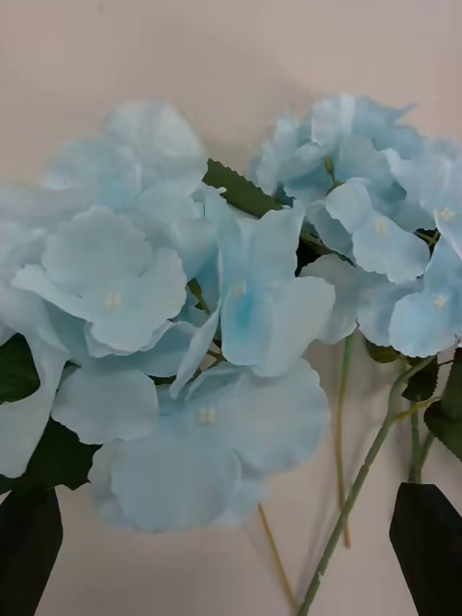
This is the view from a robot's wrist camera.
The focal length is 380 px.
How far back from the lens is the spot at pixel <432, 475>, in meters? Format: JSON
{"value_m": 0.324}
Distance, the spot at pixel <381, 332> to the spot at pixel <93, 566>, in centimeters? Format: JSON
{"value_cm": 17.8}
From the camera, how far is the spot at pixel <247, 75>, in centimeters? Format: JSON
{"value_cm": 22.9}
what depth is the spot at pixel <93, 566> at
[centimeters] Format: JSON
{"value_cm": 18.5}
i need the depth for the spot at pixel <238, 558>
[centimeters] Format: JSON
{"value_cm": 22.6}
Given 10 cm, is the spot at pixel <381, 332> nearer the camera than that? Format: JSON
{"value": false}
